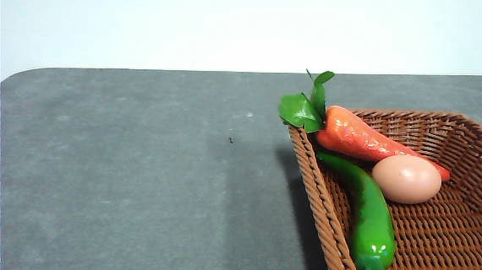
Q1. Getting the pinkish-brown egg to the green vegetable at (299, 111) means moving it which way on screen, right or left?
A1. left

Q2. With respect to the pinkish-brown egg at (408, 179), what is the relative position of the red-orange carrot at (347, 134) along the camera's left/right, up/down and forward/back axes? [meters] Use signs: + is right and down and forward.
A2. [-0.048, -0.042, +0.027]

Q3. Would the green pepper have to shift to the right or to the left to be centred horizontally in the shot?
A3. left

